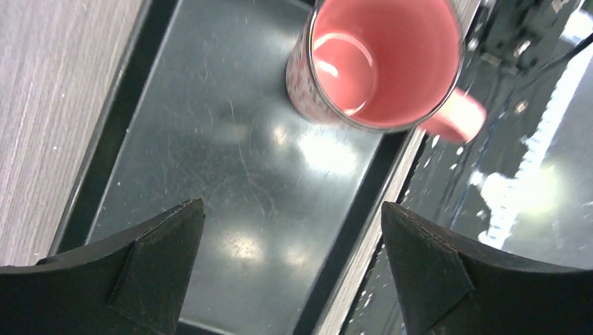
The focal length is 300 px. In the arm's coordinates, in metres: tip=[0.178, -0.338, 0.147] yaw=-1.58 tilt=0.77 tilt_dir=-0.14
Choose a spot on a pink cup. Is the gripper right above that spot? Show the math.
Pink cup: at (373, 66)
Spot straight below the gripper: (275, 173)
Gap right in the image: about 0.086 m
Gap up in the image: about 0.096 m
Image right, in the arm's axes = (cos(yaw), sin(yaw)) = (cos(-1.58), sin(-1.58)) = (-0.009, -1.000)
Image up, in the arm's axes = (-sin(yaw), cos(yaw)) = (1.000, -0.009)
Move = gap right * image right + gap up * image up = 0.086 * (-0.009, -1.000) + 0.096 * (1.000, -0.009) = (0.095, -0.087) m
Target = tip + move = (0.178, -0.338) + (0.095, -0.087) = (0.273, -0.425) m
Length of the move = sqrt(0.095^2 + (-0.087)^2) = 0.129 m
Lined up (within 0.02 m)? 0.129 >= 0.02, so no
